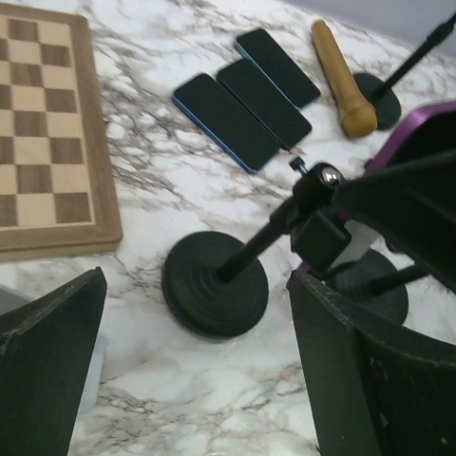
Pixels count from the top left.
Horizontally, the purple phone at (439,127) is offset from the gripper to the right.
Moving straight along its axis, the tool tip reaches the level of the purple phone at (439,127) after 6.1 cm.
